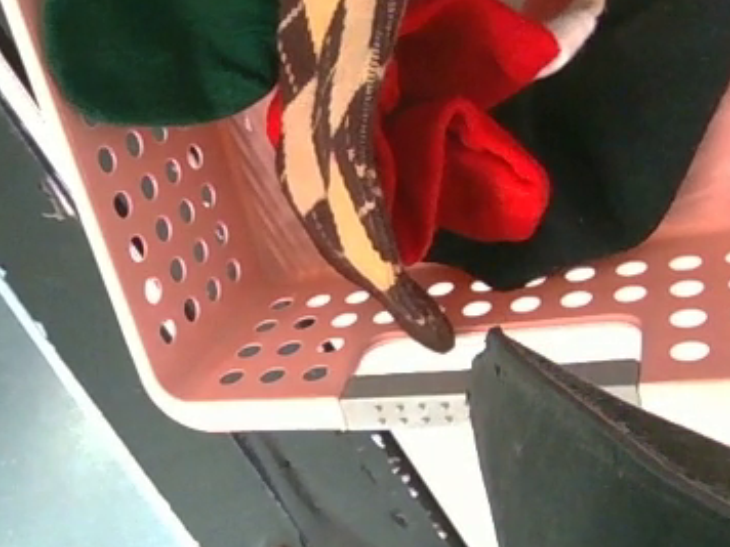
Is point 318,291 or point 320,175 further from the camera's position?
point 318,291

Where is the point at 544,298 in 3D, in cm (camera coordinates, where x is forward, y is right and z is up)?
(27.9, 5.2, -0.7)

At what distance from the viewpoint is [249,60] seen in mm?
270

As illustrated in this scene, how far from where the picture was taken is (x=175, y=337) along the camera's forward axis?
28.6 centimetres

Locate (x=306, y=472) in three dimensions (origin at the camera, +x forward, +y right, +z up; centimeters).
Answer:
(38.1, -2.6, -8.5)

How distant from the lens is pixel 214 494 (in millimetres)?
400

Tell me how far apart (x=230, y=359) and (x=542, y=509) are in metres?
0.19

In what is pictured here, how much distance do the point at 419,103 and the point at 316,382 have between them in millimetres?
88

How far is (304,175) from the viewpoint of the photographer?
0.845 ft

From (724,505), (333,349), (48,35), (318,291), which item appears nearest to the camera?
(724,505)

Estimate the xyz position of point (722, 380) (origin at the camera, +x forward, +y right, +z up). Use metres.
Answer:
(0.224, 0.083, -0.025)

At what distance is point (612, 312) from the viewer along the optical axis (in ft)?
0.86

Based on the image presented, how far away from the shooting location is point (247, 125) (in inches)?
12.47

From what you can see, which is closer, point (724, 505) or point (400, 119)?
point (724, 505)

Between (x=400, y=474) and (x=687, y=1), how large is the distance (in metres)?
0.21

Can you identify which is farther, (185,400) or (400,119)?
(185,400)

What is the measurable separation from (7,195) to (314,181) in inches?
7.04

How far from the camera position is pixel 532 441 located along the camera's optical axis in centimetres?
12.3

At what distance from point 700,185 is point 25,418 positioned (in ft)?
1.03

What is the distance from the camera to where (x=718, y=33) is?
0.25 metres

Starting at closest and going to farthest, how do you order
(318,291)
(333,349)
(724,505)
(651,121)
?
(724,505)
(651,121)
(333,349)
(318,291)

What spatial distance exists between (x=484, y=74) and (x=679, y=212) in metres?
0.09

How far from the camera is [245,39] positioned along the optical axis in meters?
0.27
